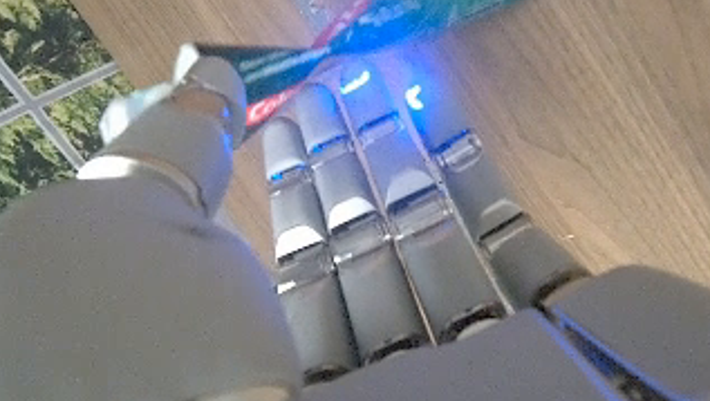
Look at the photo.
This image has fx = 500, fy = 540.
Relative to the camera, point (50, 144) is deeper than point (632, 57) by 0.255 m.
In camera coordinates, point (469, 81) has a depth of 0.284 m.
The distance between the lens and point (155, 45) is 0.472 m.
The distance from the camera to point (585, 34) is 0.233 m.
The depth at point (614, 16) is 0.222 m.
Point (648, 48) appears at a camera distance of 0.219 m.
